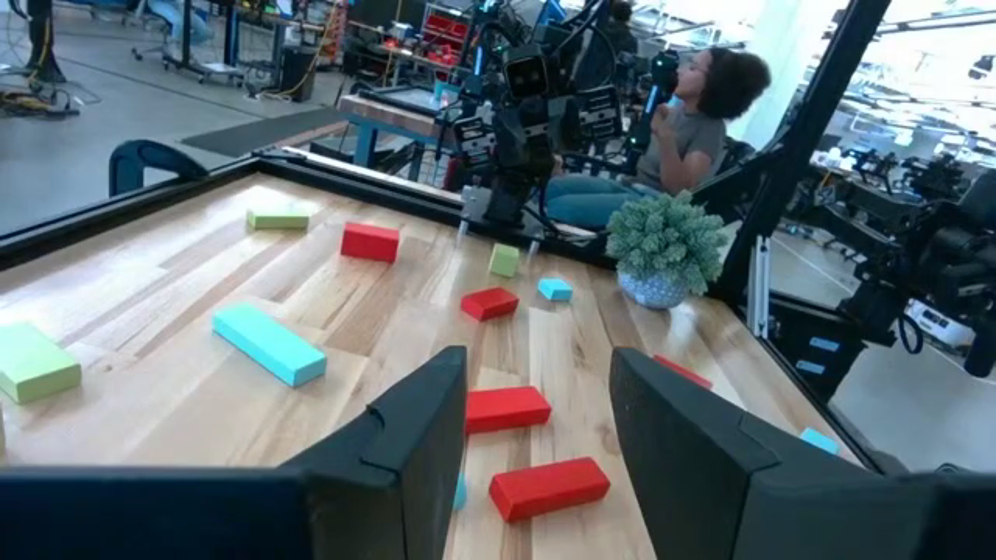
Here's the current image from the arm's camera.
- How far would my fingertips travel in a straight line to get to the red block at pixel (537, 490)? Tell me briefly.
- Around 0.21 meters to the red block at pixel (537, 490).
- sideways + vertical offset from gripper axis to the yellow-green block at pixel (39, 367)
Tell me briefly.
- Shift 0.27 meters to the left and 0.08 meters down.
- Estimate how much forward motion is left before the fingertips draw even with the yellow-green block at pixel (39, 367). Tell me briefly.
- The yellow-green block at pixel (39, 367) is 0.15 meters ahead.
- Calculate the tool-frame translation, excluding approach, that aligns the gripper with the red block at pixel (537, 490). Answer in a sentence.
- It's 0.01 meters to the right and 0.16 meters down in the gripper's frame.
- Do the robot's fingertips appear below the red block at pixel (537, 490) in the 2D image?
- No.
